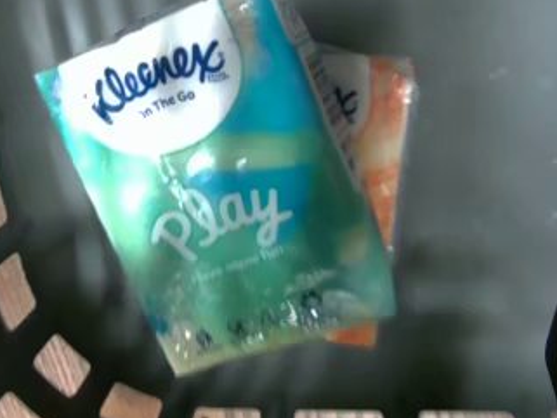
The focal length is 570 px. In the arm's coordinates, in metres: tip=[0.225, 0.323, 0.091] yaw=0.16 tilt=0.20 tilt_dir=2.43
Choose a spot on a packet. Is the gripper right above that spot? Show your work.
Packet: at (200, 118)
Spot straight below the gripper: (278, 262)
Offset right in the image ≈ -0.015 m
Offset up in the image ≈ 0.030 m
Image right, in the arm's axes = (cos(yaw), sin(yaw)) = (cos(0.16), sin(0.16)) = (0.987, 0.159)
Image up, in the arm's axes = (-sin(yaw), cos(yaw)) = (-0.159, 0.987)
Move = offset right × image right + offset up × image up = -0.015 × (0.987, 0.159) + 0.030 × (-0.159, 0.987) = (-0.020, 0.027) m
Goal = tip + move = (0.225, 0.323) + (-0.020, 0.027) = (0.205, 0.350) m
Length of the move = √((-0.020)² + 0.027²) = 0.034 m
Lined up (within 0.02 m)? 0.034 ≥ 0.02, so no
